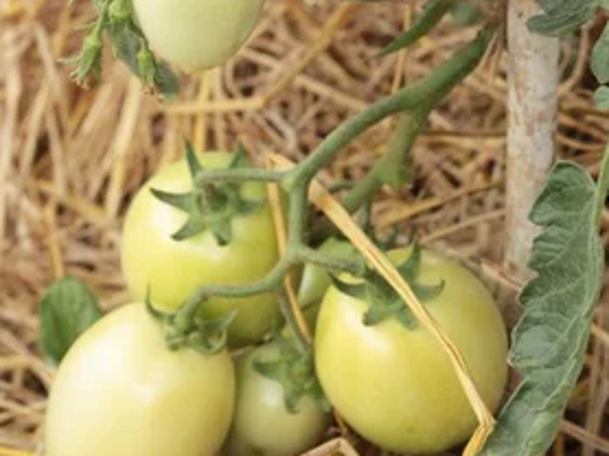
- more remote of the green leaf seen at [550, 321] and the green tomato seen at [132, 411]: the green tomato
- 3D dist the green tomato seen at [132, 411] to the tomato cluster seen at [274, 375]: 4.7 centimeters
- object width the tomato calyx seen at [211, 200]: 3.1 centimeters
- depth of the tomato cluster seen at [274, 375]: 72.0 centimeters
